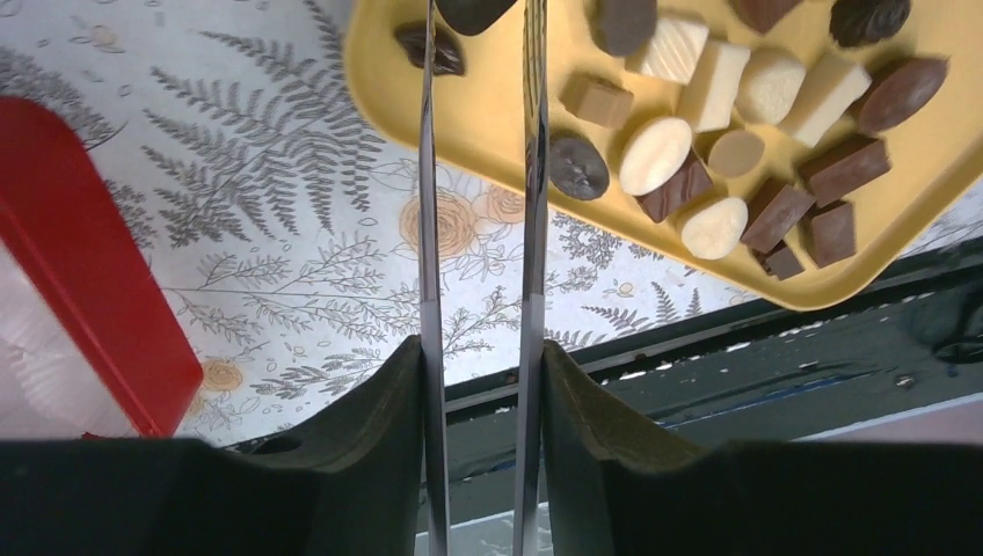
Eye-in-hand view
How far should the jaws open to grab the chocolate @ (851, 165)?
Looks like 2.4 cm.
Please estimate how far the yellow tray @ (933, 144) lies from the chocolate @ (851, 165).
5.5 cm
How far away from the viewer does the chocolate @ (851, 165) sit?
Maybe 23.7 cm.
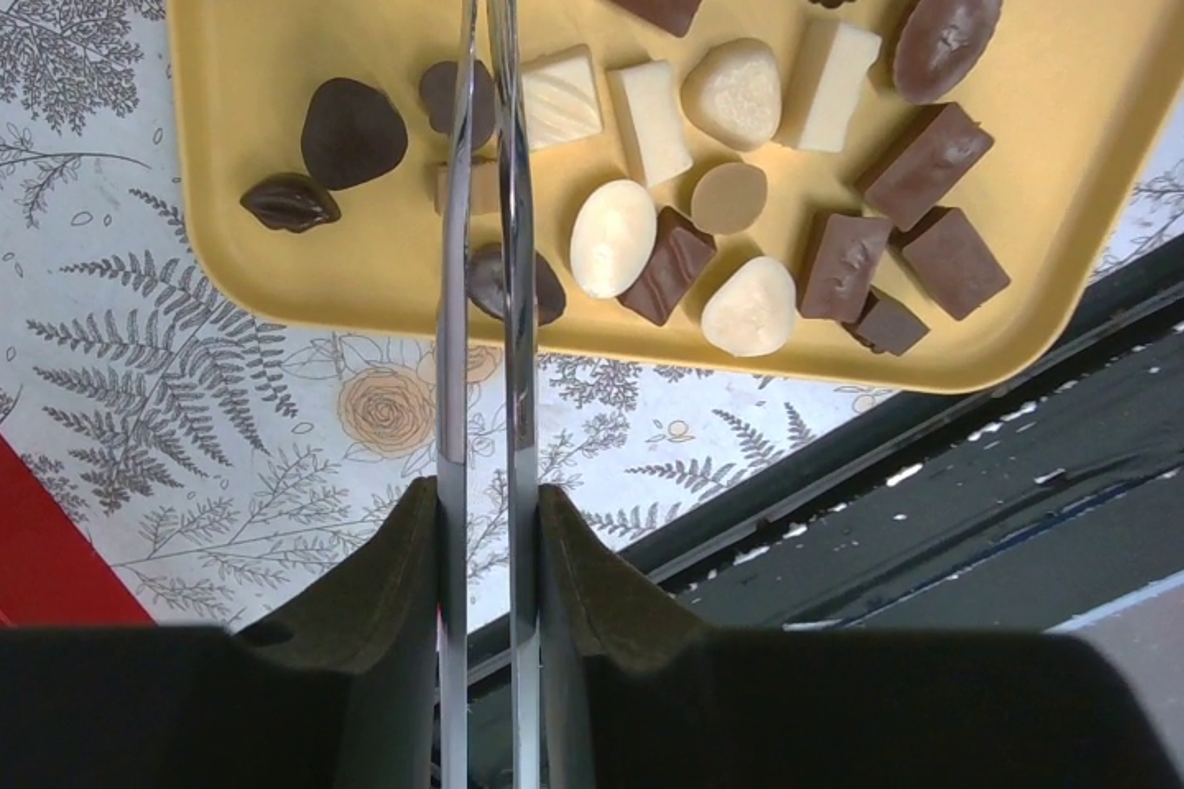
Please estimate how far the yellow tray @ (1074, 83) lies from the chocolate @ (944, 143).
5.0 cm
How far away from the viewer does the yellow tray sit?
Maybe 22.2 cm.
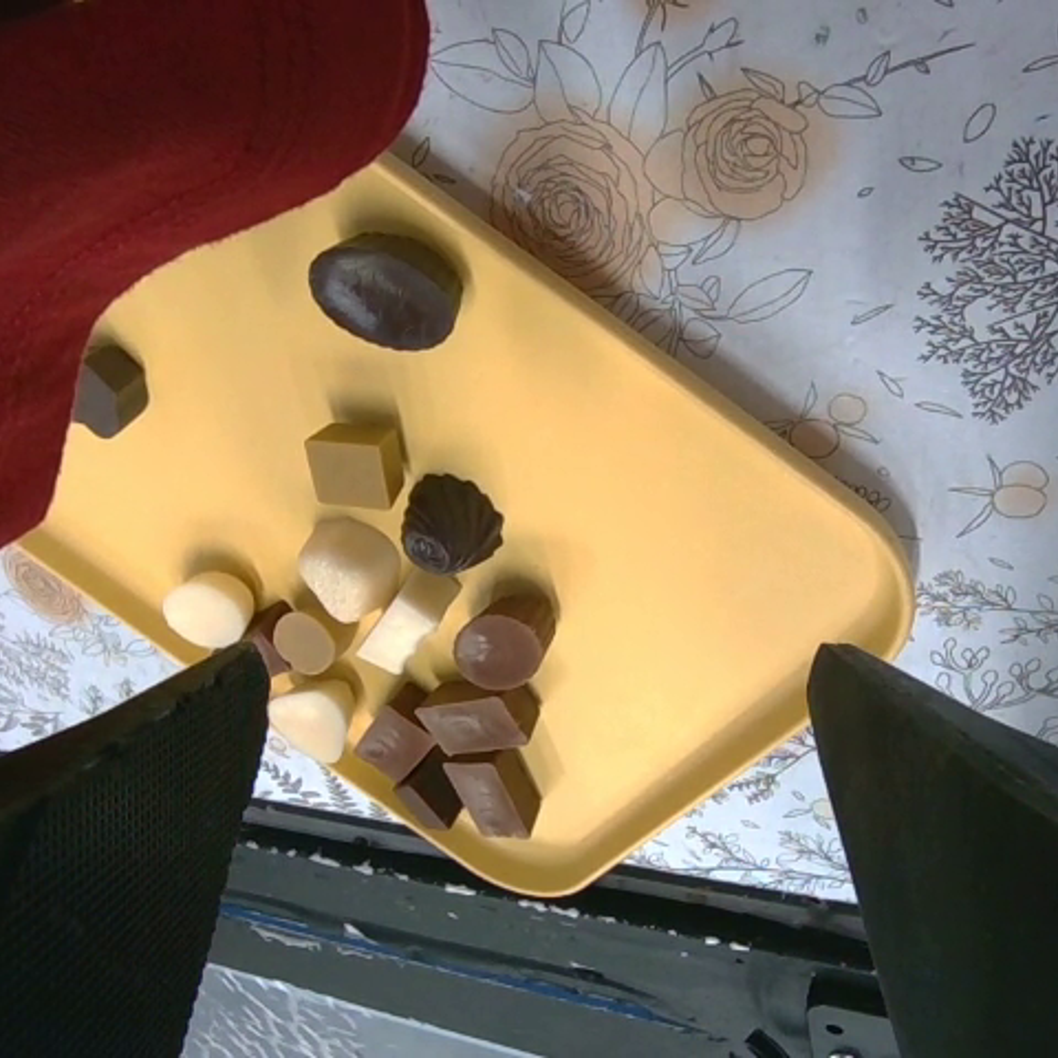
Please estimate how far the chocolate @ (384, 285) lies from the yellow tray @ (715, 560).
11.0 cm
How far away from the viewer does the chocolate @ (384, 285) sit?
Maybe 22.0 cm.
